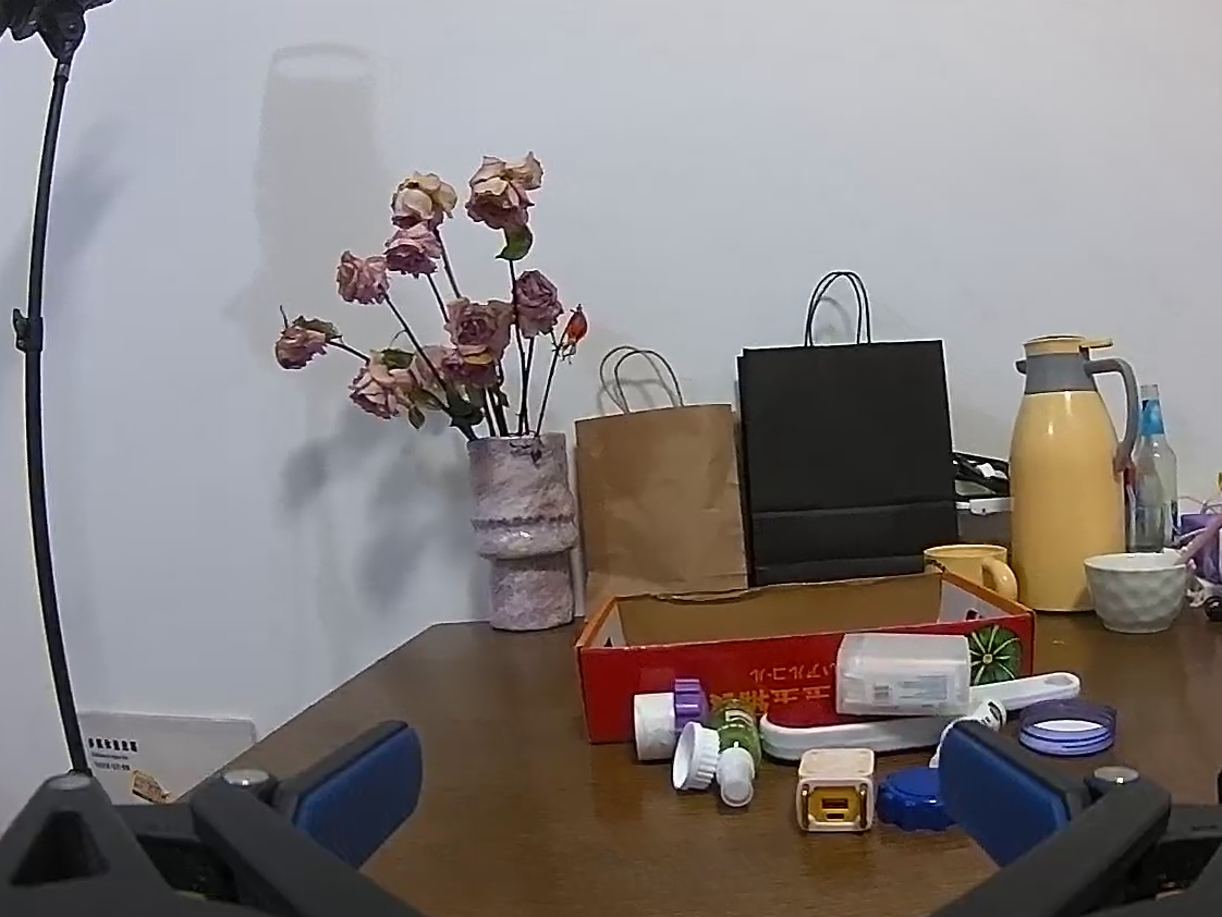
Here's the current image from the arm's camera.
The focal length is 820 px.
> How far does the beige cube located at [838, 791] sit from the green-labelled bottle located at [743, 734]? Answer in centimetres. A rough figure will do.
10
> Would you mind estimating how wide the beige cube located at [838, 791] is? Answer in centimetres. A rough figure will do.
4
> Could you work out the distance between the blue lid located at [918, 797] and the red cardboard box located at [687, 670]? Answer in centimetres. A rough figure will do.
20
> Which of the red cardboard box located at [687, 670] or the blue lid located at [918, 797] is the shorter distance from the camera?
blue lid
